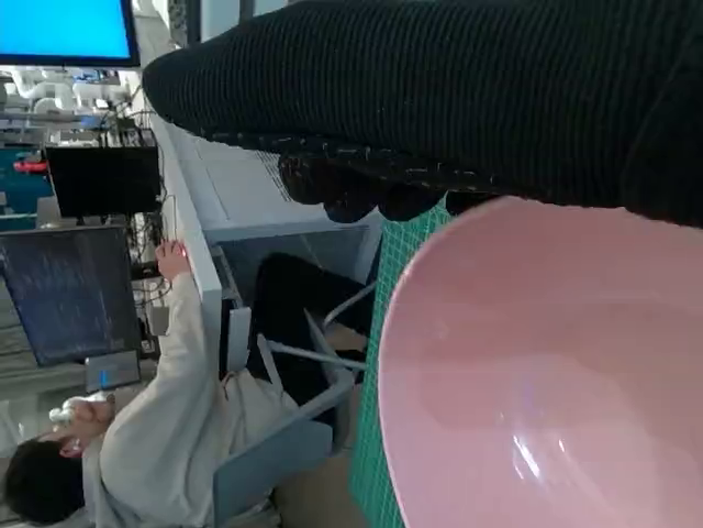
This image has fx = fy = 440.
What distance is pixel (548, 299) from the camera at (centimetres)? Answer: 13.6 cm
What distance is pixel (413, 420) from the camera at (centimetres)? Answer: 15.3 cm
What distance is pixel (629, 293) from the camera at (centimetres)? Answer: 12.1 cm
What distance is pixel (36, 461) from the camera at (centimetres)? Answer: 99.3 cm
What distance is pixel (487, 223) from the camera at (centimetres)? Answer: 11.5 cm
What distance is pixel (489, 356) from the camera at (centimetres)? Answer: 15.0 cm
